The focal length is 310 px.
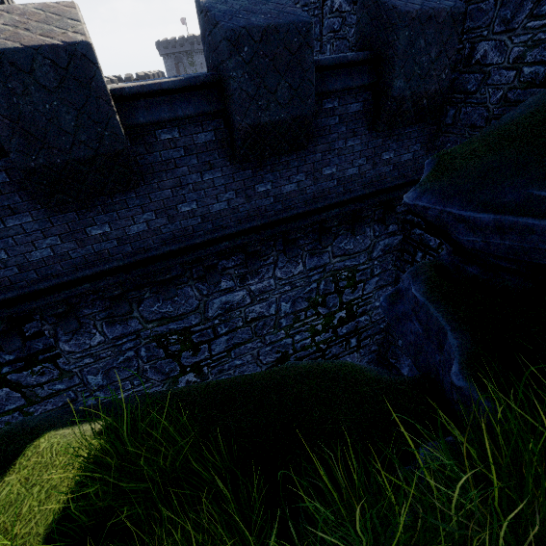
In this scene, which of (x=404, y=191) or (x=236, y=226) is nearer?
(x=236, y=226)

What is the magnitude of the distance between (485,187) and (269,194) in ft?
11.8

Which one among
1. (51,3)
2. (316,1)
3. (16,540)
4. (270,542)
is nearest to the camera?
(270,542)

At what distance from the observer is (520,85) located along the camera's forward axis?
18.5 feet

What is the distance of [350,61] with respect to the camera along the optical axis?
18.4 ft

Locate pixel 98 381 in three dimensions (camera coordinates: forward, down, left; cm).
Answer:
(707, 257, 412)

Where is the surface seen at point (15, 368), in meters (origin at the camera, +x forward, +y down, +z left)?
(6.05, 1.94, 5.24)

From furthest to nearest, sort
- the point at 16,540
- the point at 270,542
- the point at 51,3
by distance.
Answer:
1. the point at 51,3
2. the point at 16,540
3. the point at 270,542

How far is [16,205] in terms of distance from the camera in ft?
14.6

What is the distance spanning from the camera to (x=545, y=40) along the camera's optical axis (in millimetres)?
5173

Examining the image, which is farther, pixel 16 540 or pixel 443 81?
pixel 443 81

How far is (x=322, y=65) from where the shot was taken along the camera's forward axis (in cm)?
543

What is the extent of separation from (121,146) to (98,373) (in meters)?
5.27

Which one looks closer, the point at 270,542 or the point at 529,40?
the point at 270,542

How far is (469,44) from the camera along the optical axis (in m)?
6.17

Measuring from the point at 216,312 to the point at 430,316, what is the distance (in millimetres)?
5195

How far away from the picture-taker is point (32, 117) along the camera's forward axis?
3.69 metres

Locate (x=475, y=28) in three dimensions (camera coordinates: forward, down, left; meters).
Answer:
(6.01, -4.52, -3.74)

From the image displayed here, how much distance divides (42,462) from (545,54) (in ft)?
28.8

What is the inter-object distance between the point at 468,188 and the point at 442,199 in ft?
0.96

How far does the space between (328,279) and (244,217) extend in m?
3.66

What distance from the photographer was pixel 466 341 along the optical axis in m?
2.98

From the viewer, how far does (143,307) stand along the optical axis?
21.8ft
